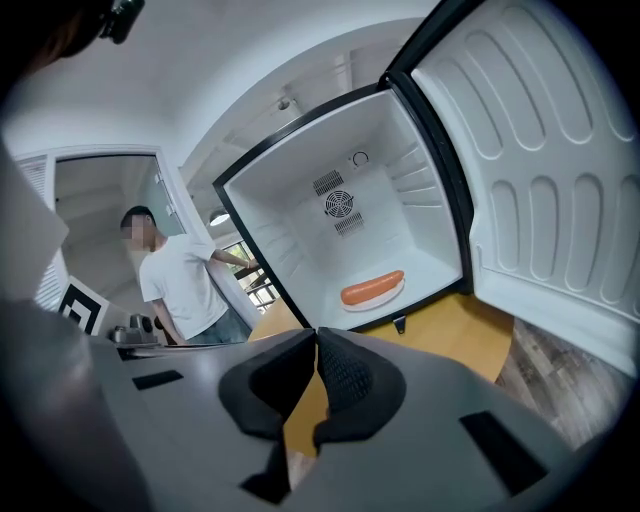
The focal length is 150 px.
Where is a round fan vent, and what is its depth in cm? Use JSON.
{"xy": [338, 201], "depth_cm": 46.0}
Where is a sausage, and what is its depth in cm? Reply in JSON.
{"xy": [356, 294], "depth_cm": 38.2}
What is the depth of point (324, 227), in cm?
49.1
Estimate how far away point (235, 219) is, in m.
0.287
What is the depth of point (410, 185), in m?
0.326
